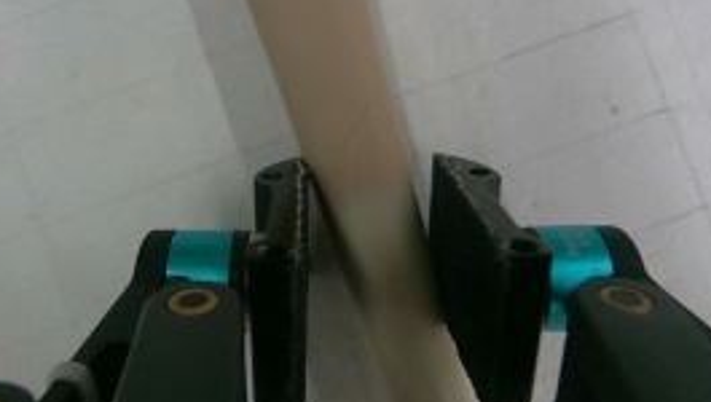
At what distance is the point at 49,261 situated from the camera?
0.348 feet

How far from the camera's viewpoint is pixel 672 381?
0.184ft

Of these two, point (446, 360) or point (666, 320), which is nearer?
point (666, 320)

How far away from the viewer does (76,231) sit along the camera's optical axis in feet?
0.35

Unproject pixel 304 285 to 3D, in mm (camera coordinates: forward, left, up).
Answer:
(76, 7, -11)

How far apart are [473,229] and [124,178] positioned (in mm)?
66

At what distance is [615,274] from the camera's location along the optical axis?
7.6cm

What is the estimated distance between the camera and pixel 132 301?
7.1cm

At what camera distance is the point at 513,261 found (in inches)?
2.70

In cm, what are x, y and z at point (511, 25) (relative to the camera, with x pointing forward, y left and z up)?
(11.1, -2.9, 3.3)

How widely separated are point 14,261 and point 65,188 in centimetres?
1.7

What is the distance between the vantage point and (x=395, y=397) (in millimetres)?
93

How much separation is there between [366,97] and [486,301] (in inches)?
1.40

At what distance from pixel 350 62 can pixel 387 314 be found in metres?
0.04

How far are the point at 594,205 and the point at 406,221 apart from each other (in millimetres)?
42

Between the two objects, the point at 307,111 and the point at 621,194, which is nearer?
the point at 307,111

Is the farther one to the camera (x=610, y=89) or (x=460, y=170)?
(x=610, y=89)

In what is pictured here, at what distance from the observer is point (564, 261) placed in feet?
0.25

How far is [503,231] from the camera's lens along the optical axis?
0.239 ft

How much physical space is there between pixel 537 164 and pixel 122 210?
7.9 centimetres

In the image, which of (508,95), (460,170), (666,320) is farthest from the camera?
(508,95)

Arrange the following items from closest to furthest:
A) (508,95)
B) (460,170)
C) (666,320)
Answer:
(666,320)
(460,170)
(508,95)

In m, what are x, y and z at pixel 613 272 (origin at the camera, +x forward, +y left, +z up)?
(0.077, -0.032, -0.009)
